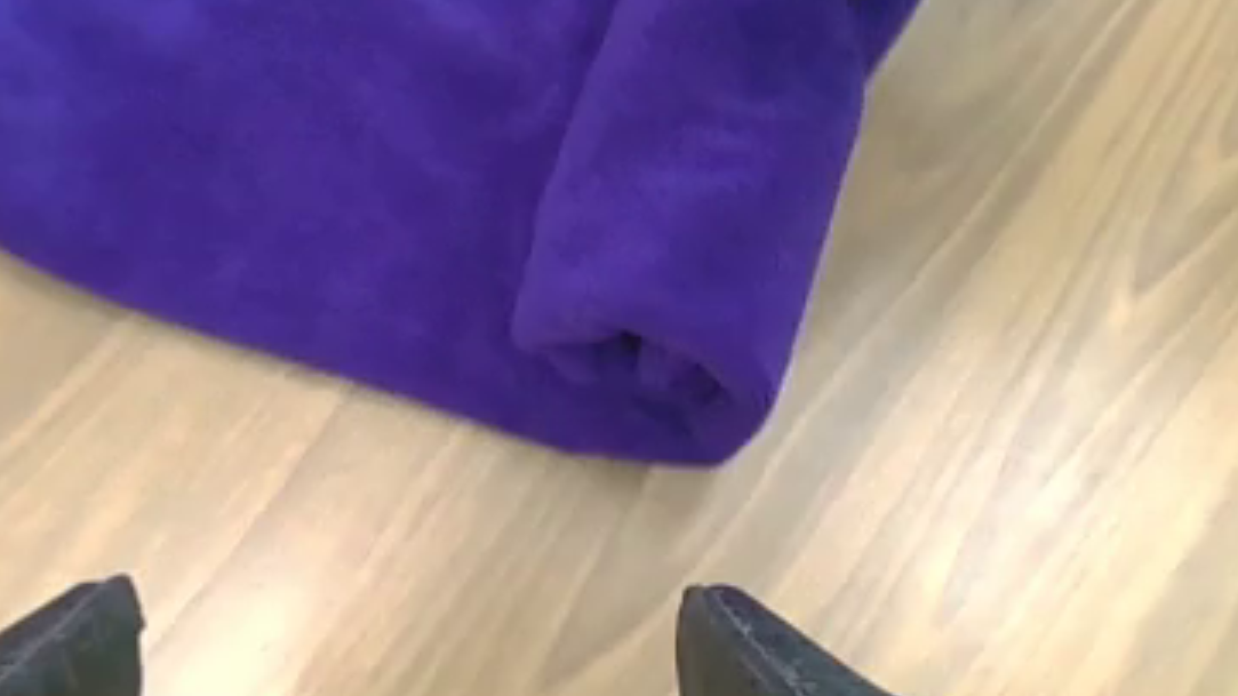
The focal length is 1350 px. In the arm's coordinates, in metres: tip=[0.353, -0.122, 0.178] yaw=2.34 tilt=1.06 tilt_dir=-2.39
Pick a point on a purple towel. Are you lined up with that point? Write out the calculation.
Purple towel: pixel (399, 84)
Where the gripper would land, going straight down: (407, 652)
Offset right in the image: about -0.002 m
Offset up in the image: about 0.140 m
Image right, in the arm's axes = (cos(yaw), sin(yaw)) = (cos(2.34), sin(2.34)) = (-0.696, 0.718)
Image up, in the arm's axes = (-sin(yaw), cos(yaw)) = (-0.718, -0.696)
Move = offset right * image right + offset up * image up = -0.002 * (-0.696, 0.718) + 0.140 * (-0.718, -0.696) = (-0.099, -0.099) m
New position = tip + move = (0.353, -0.122) + (-0.099, -0.099) = (0.254, -0.221) m
Length of the move = sqrt((-0.099)^2 + (-0.099)^2) = 0.140 m
Lined up (within 0.02 m)? 0.140 >= 0.02, so no
